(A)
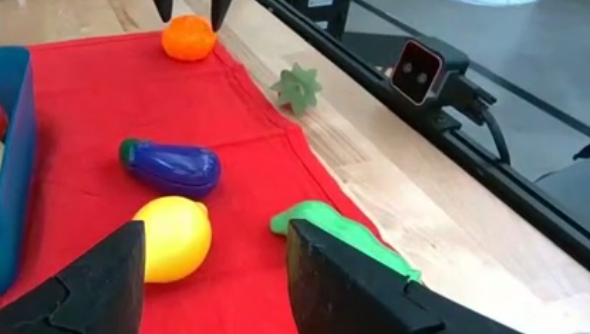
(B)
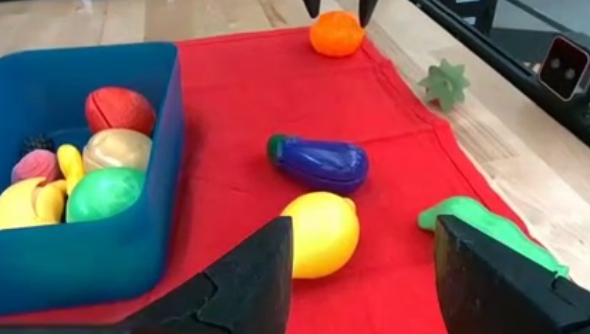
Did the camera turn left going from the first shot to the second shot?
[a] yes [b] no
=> a
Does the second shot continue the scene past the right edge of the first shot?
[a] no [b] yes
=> a
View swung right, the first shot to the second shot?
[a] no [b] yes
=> a
